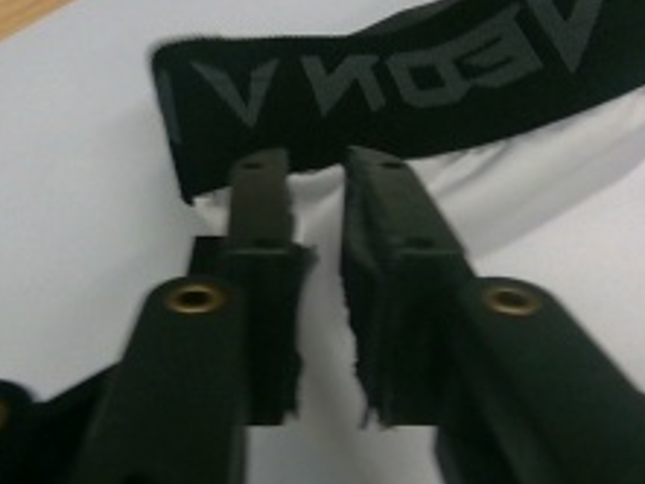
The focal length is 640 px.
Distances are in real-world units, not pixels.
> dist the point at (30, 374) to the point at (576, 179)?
about 12.3 cm
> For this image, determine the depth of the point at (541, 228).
about 13.6 cm
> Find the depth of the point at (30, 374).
about 13.1 cm
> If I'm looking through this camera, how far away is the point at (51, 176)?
about 15.1 cm
